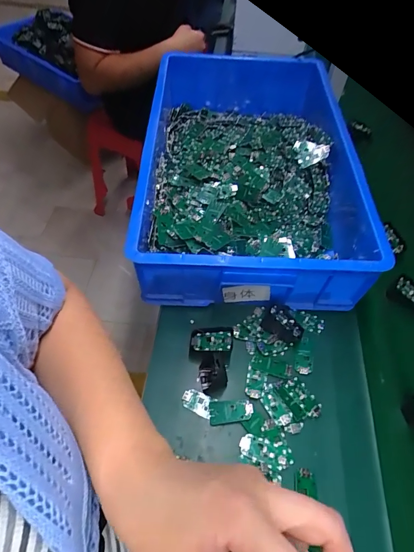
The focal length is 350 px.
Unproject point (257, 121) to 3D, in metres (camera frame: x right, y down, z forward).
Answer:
(0.130, -0.402, 0.915)

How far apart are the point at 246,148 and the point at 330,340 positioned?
18.58 inches

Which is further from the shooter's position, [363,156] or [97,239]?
[97,239]

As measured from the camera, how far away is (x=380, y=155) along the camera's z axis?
3.508 feet

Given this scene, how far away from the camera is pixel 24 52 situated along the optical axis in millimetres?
1694

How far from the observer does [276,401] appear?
537 mm

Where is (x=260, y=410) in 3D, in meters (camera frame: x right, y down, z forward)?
(0.081, 0.203, 0.529)

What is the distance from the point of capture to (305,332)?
2.014 ft

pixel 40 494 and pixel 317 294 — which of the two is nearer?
pixel 40 494

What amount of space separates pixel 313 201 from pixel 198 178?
0.249 m

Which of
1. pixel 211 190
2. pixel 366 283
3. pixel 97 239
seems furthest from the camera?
pixel 97 239

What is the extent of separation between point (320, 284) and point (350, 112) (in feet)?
2.250

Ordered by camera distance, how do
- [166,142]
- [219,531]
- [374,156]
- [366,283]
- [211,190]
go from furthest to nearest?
[374,156]
[166,142]
[211,190]
[366,283]
[219,531]

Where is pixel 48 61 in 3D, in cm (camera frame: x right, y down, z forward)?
(-72.6, -98.3, 160.7)

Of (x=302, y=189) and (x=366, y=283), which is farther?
(x=302, y=189)

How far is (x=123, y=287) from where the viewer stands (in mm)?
1726

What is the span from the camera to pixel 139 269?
53.7 cm

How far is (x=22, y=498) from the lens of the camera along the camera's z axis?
6.27 inches

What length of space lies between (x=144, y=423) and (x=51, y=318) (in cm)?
10.7

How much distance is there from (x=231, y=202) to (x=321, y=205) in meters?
0.193

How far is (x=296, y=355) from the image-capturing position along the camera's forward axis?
58.1 centimetres

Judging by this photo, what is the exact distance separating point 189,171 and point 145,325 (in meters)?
0.917

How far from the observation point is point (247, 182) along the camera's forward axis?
2.394ft
